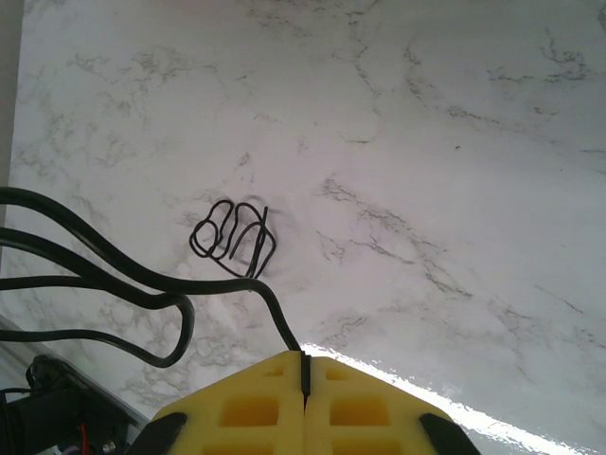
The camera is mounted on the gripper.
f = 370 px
### What's the depth to the spot at (167, 172)? Report lengths in centimeters. Digits only.
37.0

### What's the depth to the spot at (115, 100)? Report lengths in centimeters. Digits only.
41.7

### What's the depth to the spot at (80, 141)? Report lengths in centimeters. Digits only.
45.7

### What's the depth to the spot at (364, 241)? Report lengths in centimeters. Digits only.
26.0

### What's the depth to the spot at (495, 201)? Report lengths in centimeters. Digits only.
21.7

### What's the depth to the spot at (525, 217)? Report lengths in centimeters. Digits only.
20.9

### How far is the spot at (525, 217) from the spot at (55, 66)? Report lengths in centimeters. Digits only.
57.5

### Distance of the spot at (55, 66) from the lens? Report lengths in centimeters. Digits only.
49.1

